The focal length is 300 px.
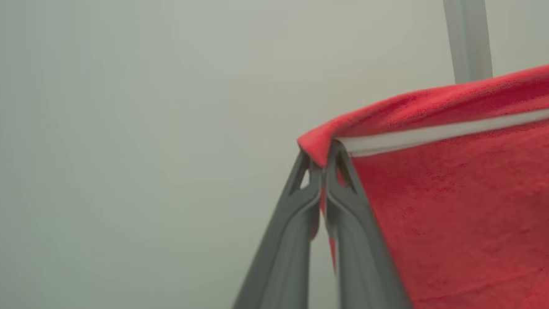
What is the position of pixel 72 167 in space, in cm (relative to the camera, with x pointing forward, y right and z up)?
(50.5, -31.6, -2.0)

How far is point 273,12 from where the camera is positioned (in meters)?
0.43

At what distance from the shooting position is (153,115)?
1.585 ft

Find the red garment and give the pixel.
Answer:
(518,230)

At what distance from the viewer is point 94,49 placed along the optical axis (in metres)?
0.44

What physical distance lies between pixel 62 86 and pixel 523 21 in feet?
2.46

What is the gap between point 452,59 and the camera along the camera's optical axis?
471 millimetres

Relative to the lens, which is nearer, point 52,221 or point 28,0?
point 28,0

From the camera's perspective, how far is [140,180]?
1.701 feet

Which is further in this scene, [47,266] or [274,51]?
[47,266]

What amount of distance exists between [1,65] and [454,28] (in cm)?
68.4

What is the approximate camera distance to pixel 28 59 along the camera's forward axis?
17.42 inches

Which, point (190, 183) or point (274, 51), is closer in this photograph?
point (274, 51)

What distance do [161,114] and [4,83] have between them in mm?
219

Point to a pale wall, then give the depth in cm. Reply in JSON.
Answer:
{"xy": [97, 76], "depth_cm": 45.8}

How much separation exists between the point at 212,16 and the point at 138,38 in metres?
0.11

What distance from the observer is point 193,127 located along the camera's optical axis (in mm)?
493

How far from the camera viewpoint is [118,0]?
418 millimetres

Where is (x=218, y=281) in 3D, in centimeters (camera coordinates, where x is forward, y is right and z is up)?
(59.6, -10.3, -23.8)
